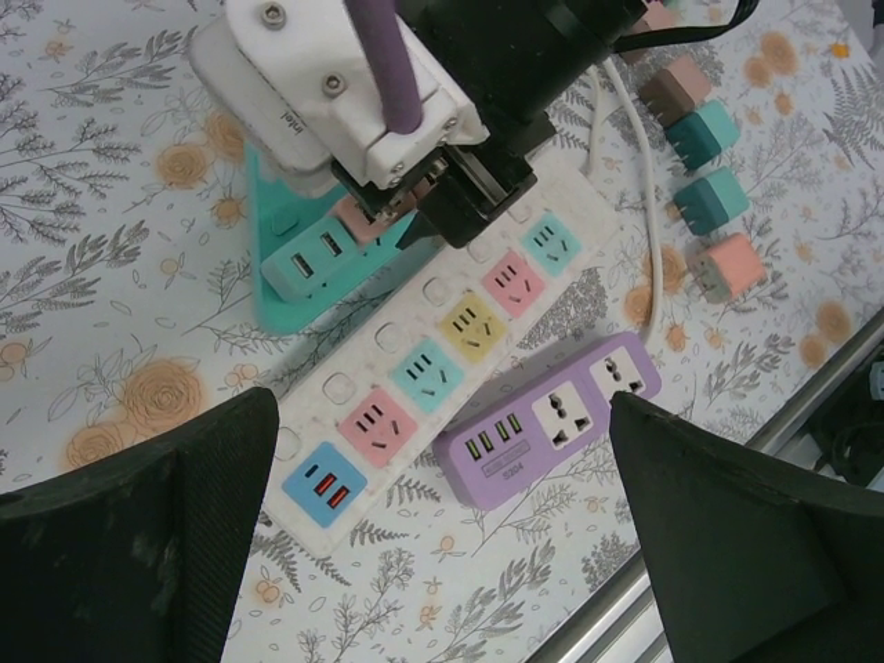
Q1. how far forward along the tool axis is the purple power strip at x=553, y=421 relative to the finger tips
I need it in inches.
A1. 3.8 in

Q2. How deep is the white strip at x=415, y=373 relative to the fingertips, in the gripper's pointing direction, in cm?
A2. 10.5 cm

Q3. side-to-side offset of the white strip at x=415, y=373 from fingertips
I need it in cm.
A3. left by 1.5 cm

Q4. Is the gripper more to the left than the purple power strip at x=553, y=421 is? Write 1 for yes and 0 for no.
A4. 1

